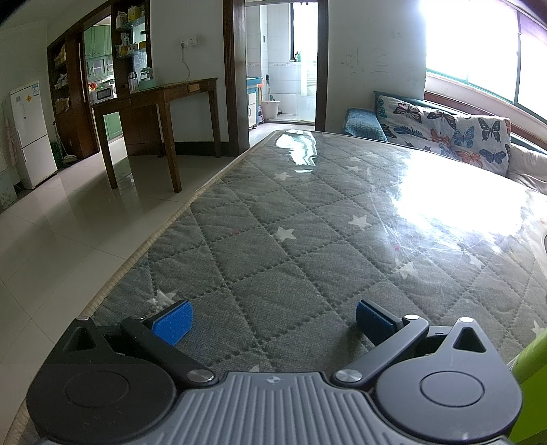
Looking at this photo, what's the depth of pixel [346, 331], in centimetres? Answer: 13.7cm.
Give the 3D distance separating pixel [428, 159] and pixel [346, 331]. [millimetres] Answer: 404mm.
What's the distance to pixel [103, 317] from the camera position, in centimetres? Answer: 13.9cm.
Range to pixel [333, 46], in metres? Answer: 1.391m.
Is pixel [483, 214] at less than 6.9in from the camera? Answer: No.
